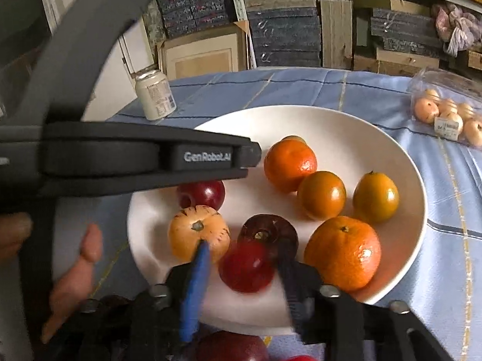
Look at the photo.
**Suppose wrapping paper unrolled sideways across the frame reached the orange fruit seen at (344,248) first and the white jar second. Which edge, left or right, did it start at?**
right

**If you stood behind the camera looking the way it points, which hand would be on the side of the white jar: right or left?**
left

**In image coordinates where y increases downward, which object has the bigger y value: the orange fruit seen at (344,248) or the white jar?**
the orange fruit

